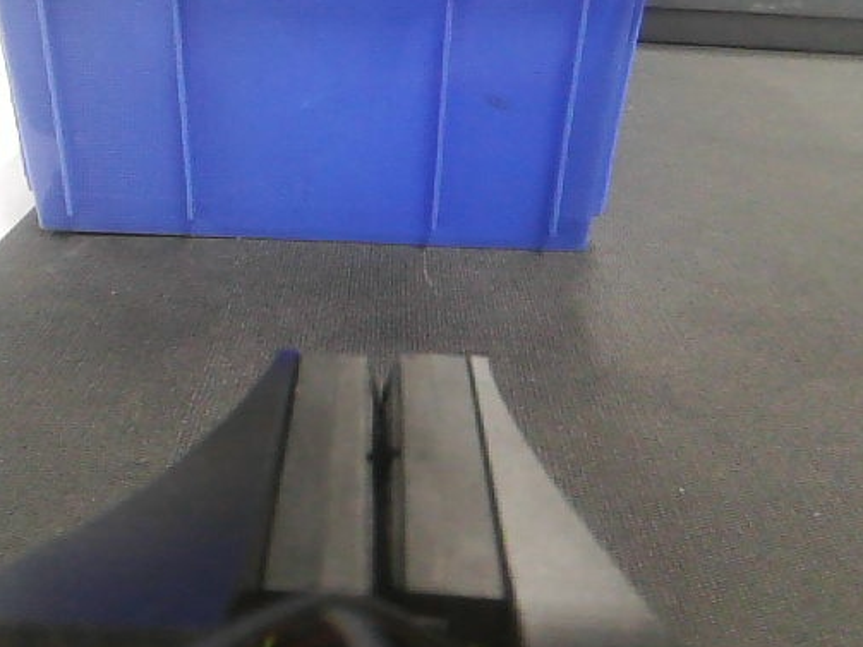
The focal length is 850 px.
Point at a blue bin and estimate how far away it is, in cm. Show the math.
Position in the image: (316, 81)
Endpoints: (2, 47), (630, 72)
Apparent size = √((630 - 2)² + (72 - 47)²) = 628 px
Actual size ≈ 31.8 cm
Distance = focal length × actual size / apparent size = 850 × 31.8 / 628 = 43.0 cm
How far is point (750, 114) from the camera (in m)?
0.766
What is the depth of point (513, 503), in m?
0.085
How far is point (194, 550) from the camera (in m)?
0.072
